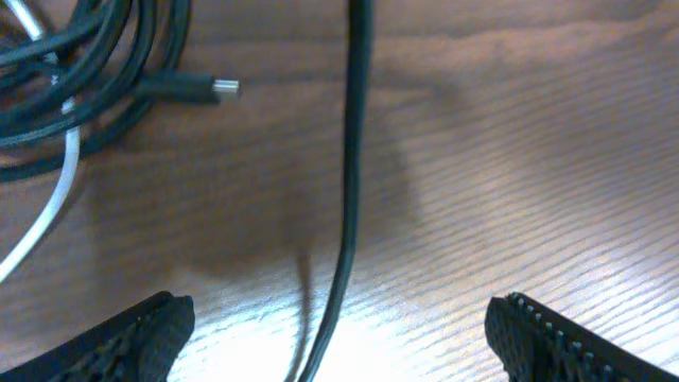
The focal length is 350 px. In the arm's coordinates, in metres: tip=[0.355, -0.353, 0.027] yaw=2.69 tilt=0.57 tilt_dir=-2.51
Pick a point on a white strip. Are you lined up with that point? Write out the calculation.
White strip: at (29, 240)
Where the gripper would land: (313, 286)
Error right in the picture ~ -0.086 m
Error up in the picture ~ 0.018 m
Picture right, in the arm's axes = (cos(yaw), sin(yaw)) = (cos(2.69), sin(2.69)) = (-0.900, 0.436)
Picture up, in the arm's axes = (-sin(yaw), cos(yaw)) = (-0.436, -0.900)
Move = error right * picture right + error up * picture up = -0.086 * (-0.900, 0.436) + 0.018 * (-0.436, -0.900) = (0.070, -0.054) m
Goal = tip + move = (0.355, -0.353) + (0.070, -0.054) = (0.425, -0.407) m
Length of the move = sqrt(0.070**2 + (-0.054)**2) = 0.088 m
Lined up (within 0.02 m)? 0.088 >= 0.02, so no
